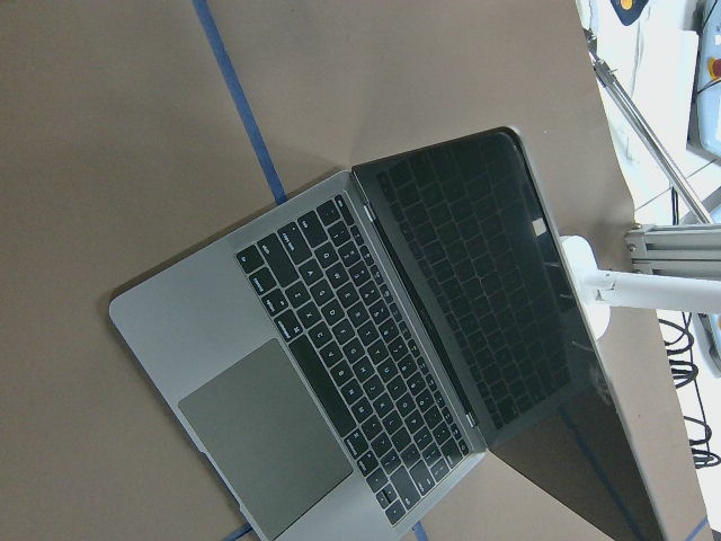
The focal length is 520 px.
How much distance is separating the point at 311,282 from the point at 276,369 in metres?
0.073

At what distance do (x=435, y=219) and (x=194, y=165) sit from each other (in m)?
0.177

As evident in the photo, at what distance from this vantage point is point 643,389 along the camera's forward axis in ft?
2.115

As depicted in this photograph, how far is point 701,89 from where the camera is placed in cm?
81.7

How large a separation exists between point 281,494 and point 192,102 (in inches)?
11.99

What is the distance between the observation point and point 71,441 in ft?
1.131

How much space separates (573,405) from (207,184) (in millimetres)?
291

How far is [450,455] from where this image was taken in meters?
0.491

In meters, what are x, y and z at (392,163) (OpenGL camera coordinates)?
(0.022, 0.076, -0.366)

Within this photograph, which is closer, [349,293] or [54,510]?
[54,510]

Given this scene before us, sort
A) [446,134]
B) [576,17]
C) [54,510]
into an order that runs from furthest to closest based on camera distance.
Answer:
[576,17]
[446,134]
[54,510]

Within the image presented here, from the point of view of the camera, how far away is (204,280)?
380 mm

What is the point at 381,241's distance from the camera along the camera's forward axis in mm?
449

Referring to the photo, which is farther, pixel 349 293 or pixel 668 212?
pixel 668 212

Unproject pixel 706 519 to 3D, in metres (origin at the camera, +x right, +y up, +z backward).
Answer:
(0.482, -0.342, -0.725)

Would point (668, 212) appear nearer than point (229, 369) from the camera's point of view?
No

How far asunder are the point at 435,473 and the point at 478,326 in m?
0.175

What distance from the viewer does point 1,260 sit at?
323 mm

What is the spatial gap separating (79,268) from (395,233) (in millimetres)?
232

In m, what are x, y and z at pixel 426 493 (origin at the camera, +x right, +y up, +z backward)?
(0.060, -0.201, -0.479)

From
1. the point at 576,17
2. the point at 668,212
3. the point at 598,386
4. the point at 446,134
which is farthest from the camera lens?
the point at 668,212

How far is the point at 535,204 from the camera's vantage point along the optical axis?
0.860 feet

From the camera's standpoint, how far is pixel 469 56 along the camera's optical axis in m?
0.498
